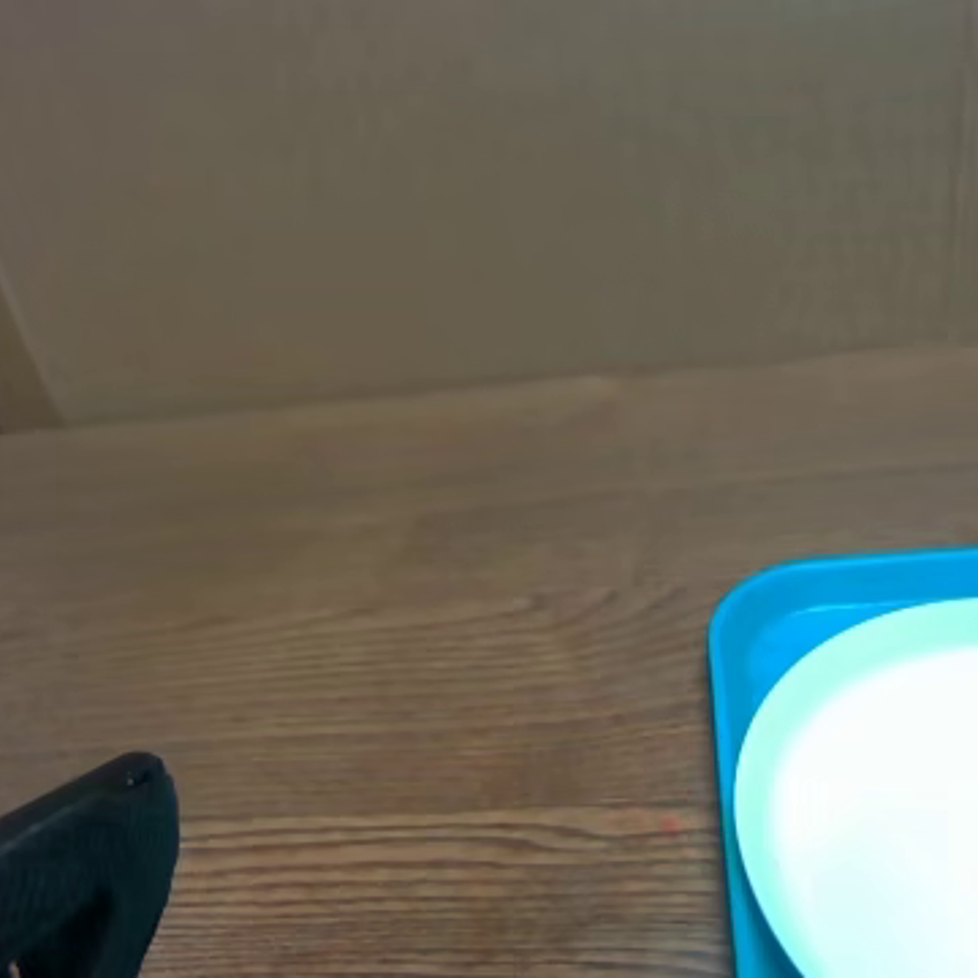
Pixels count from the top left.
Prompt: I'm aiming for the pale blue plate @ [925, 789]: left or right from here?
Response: Right.

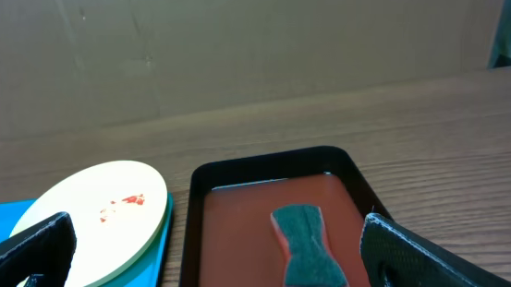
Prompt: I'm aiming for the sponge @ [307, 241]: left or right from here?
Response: Right.

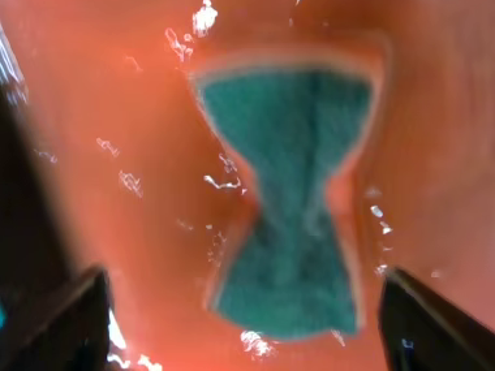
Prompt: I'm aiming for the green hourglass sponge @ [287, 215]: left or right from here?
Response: Right.

